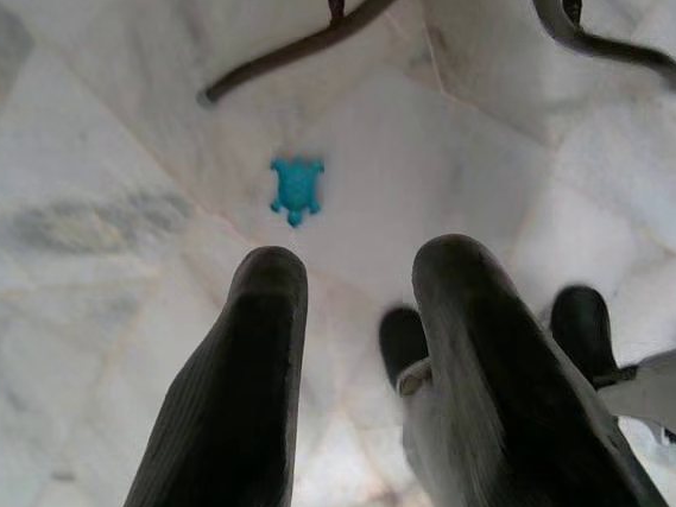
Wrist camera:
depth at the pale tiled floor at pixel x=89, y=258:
66.9 cm
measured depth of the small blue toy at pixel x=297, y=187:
63.9 cm
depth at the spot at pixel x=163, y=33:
66.3 cm
